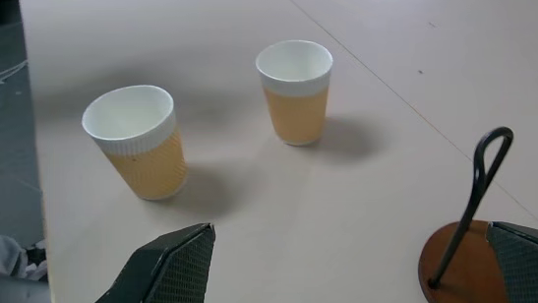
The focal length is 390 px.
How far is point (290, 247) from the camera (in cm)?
33.1
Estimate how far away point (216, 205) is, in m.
0.360
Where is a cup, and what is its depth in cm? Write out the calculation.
Position in the image: (130, 121)
Edges: (111, 92), (183, 183)
Size in pixels = sqrt((183 - 111)**2 + (183 - 92)**2) = 116 px
Real size ~ 10.0 cm
Distance from the camera = focal length * real size / size in pixels = 390 * 10.0 / 116 = 33.6 cm
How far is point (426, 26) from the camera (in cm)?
59.4
